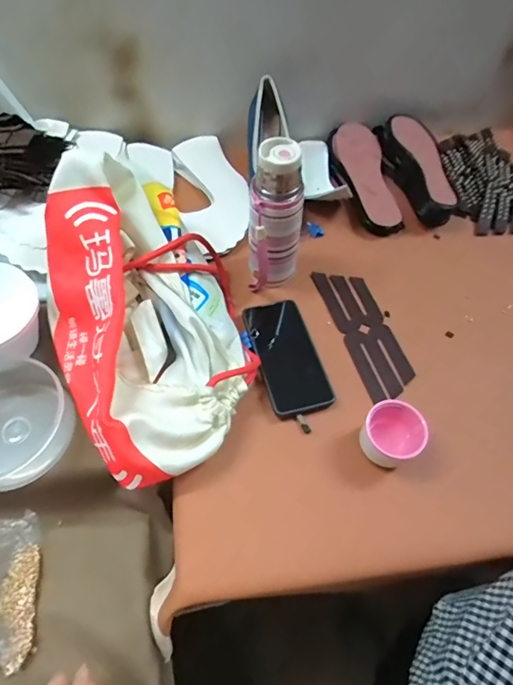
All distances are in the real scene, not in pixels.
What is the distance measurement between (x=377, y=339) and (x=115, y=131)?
56.0cm

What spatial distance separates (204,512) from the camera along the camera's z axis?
46.3 cm

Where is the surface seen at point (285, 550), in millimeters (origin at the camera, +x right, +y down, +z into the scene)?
(32, 223, 456)

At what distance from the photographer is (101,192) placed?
1.581ft

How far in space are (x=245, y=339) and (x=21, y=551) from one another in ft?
1.175

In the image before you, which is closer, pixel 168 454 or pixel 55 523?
pixel 168 454

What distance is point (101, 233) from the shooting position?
47.5 cm

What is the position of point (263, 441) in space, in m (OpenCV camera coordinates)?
(0.008, 0.116, 0.498)

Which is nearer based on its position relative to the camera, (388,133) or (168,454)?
(168,454)

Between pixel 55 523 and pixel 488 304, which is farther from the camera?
pixel 488 304

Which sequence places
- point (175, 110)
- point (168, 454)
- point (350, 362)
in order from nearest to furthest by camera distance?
1. point (168, 454)
2. point (350, 362)
3. point (175, 110)

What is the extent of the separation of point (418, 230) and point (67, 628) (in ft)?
2.289

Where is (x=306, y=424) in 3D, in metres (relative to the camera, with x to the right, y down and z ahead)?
(0.060, 0.098, 0.505)

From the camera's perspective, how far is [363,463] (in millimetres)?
483

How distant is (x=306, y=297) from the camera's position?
0.601 meters

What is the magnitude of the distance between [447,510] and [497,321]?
0.881 feet

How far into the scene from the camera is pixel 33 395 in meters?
0.521

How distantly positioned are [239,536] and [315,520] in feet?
0.276

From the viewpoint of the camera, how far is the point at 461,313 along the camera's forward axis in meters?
0.588

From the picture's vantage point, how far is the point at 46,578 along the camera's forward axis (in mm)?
471

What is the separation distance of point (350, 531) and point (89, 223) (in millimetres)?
443

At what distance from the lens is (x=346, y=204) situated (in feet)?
2.258

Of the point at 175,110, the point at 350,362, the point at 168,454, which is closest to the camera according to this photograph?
the point at 168,454
